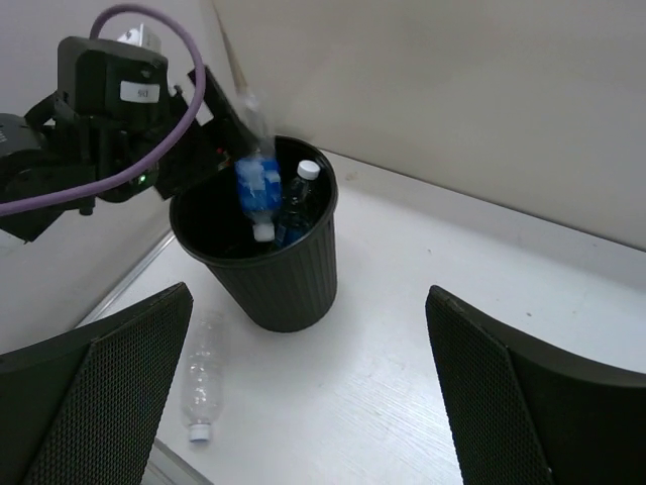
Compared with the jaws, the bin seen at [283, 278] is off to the left.
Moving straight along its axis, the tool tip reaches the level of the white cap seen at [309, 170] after 36 cm.
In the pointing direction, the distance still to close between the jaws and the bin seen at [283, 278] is 22 cm.
